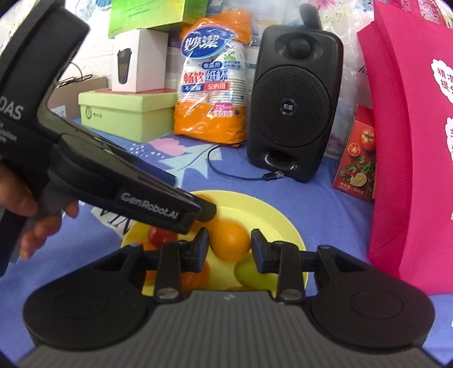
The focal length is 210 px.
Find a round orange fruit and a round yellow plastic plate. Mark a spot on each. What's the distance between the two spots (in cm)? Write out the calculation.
Round orange fruit: pixel (230, 241), depth: about 12.5 cm
Round yellow plastic plate: pixel (279, 219), depth: about 22.7 cm
Difference across the image: about 5.6 cm
Depth difference = 22.7 - 12.5 = 10.2 cm
Straight-line distance = sqrt(difference across the image^2 + depth difference^2) = sqrt(5.6^2 + 10.2^2) = 11.6 cm
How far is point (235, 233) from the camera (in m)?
0.13
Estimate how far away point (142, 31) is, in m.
0.33
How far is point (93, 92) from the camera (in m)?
0.42
